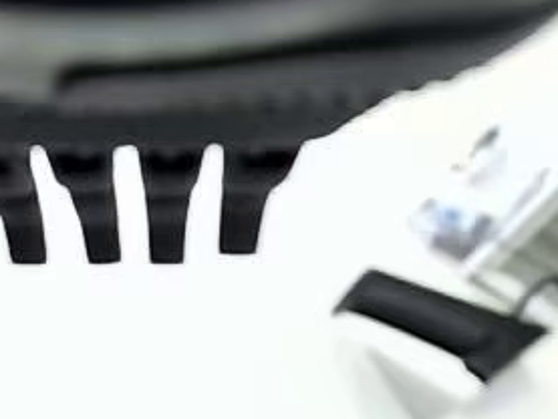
### Determine whether the surface at <281, 97> is positioned at a distance of less than 2 inches from the camera. (yes/no)
No.

### The surface at <452, 35> and the surface at <63, 93>: distance? Give it in inches. Leave out the unit.
1.5

### The surface at <63, 93> is it farther from camera than the surface at <272, 172>? (yes/no)
No.

